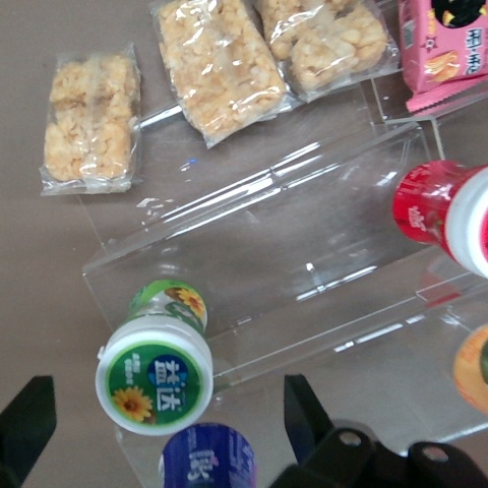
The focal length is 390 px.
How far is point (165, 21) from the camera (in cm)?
28.5
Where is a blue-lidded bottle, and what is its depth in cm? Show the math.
Location: (208, 459)
Edge pixels: (162, 455), (254, 455)
Size in the image = 254 − 162 = 92 px
Real size ≈ 4.7 cm
Distance = focal length × real size ÷ size in the image = 390 × 4.7 ÷ 92 = 19.9 cm
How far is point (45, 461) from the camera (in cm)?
38.7
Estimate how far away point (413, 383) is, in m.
0.21
